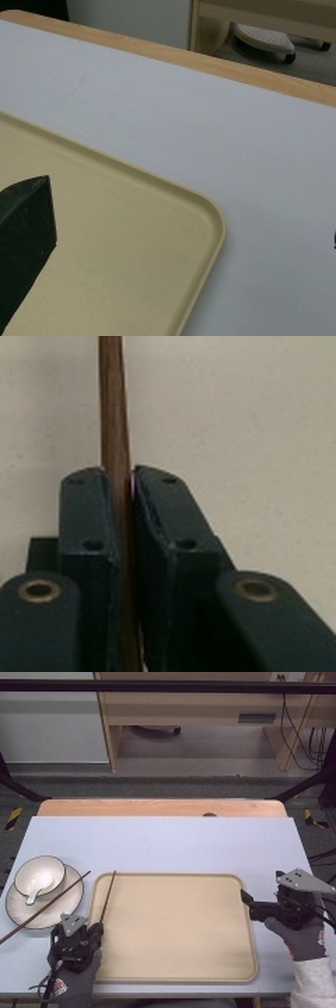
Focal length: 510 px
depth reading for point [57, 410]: 13.2 centimetres.
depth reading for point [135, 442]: 13.5 centimetres.
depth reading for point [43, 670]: 5.6 centimetres.
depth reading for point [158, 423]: 14.1 centimetres.
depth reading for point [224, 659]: 7.3 centimetres.
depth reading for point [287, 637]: 6.7 centimetres.
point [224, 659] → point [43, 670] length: 2.7 centimetres.
